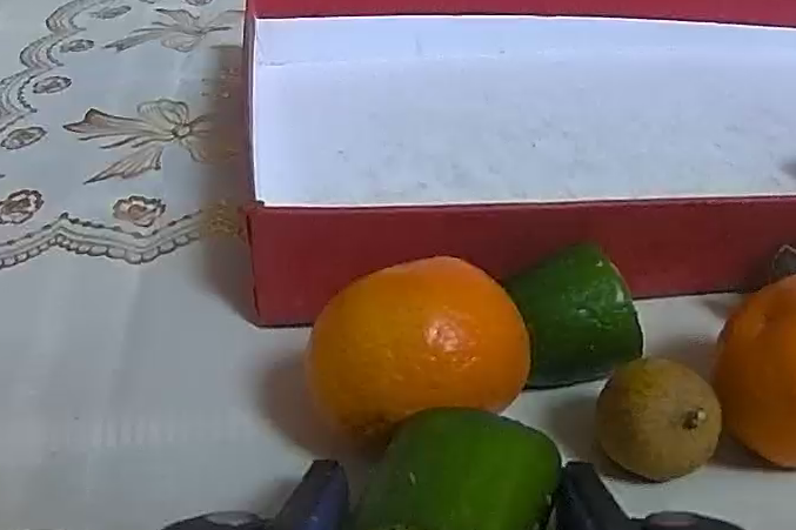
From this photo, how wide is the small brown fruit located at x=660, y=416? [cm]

2.7

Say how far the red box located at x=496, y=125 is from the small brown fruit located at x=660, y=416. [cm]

17.0

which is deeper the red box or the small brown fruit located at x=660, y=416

red box

